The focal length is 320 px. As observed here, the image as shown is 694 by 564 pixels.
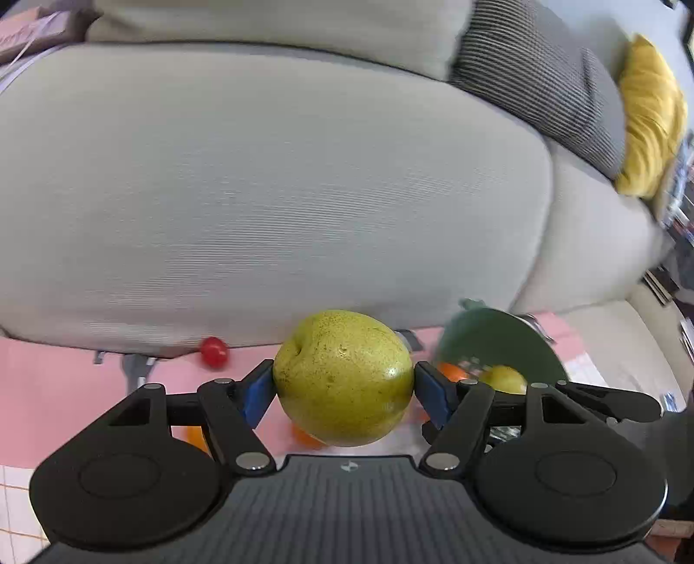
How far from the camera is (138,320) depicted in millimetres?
279

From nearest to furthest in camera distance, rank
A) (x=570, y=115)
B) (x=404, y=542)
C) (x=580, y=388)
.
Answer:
(x=404, y=542) < (x=580, y=388) < (x=570, y=115)

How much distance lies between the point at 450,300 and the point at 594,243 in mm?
411

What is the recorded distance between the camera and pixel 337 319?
13.5 cm

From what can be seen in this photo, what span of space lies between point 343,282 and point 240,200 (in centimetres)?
14.1

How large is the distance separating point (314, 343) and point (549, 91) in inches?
19.31

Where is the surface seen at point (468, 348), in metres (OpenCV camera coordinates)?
(0.151, 0.075, 0.387)

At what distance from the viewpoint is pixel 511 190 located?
38.7 cm

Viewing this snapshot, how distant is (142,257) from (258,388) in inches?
8.63

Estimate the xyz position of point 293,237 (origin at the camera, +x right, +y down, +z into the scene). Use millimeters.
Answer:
(-53, -49, 302)

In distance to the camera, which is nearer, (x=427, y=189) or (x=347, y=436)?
(x=347, y=436)

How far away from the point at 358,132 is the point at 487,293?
306mm

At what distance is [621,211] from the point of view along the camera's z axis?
0.560 meters

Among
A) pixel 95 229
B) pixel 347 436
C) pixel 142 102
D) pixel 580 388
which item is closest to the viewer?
pixel 347 436

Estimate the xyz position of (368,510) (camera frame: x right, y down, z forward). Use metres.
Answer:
(0.003, 0.039, 0.047)

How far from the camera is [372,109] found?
11.04 inches

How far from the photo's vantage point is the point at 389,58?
0.946ft

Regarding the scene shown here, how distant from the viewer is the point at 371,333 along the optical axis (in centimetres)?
13.1

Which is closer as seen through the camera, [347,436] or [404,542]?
[404,542]

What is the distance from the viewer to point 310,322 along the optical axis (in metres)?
0.137

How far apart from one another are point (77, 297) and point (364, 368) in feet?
1.000

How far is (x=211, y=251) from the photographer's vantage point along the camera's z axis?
0.277 metres

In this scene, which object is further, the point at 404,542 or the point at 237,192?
the point at 237,192
